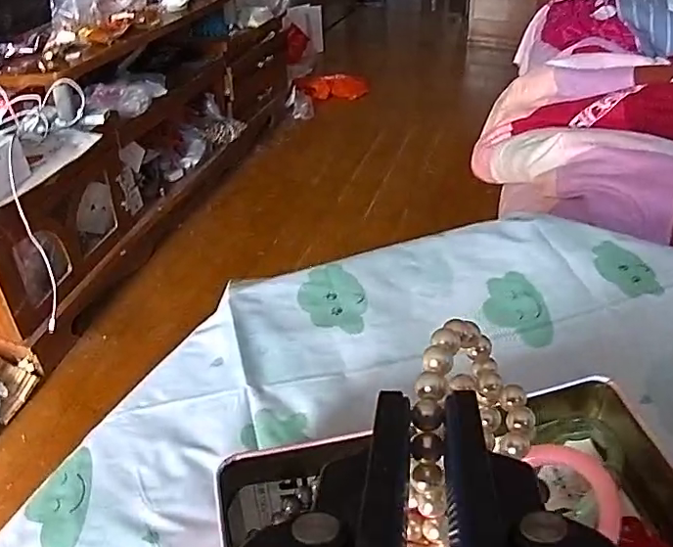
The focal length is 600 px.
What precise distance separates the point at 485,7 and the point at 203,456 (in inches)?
119.58

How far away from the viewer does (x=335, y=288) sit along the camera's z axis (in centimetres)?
39.7

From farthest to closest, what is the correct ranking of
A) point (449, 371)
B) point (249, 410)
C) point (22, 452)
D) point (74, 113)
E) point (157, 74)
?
point (157, 74)
point (74, 113)
point (22, 452)
point (249, 410)
point (449, 371)

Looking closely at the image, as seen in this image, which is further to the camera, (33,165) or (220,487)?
(33,165)

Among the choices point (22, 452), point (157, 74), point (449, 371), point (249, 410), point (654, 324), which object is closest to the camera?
point (449, 371)

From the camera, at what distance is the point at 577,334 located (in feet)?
1.177

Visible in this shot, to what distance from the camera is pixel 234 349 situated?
1.154 ft

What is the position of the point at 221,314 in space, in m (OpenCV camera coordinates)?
(-0.073, 0.026, 0.378)

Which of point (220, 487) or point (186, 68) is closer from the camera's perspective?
point (220, 487)

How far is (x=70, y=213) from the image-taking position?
117.2cm

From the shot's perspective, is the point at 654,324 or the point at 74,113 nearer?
the point at 654,324

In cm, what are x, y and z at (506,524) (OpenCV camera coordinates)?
(2.3, 3.6, 7.8)

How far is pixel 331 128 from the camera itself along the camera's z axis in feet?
6.863

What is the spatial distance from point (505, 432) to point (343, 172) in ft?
5.633

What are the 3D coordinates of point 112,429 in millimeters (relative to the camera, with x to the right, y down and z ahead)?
(-126, 85, 311)

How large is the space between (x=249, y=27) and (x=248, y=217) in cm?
61.5

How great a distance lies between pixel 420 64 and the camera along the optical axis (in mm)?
2737

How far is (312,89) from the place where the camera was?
2318 mm

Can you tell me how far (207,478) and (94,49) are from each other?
1.163 meters

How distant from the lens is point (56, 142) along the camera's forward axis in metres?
1.093

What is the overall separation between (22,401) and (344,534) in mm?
1211

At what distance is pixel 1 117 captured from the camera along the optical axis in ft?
3.634

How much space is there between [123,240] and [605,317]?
1212 mm
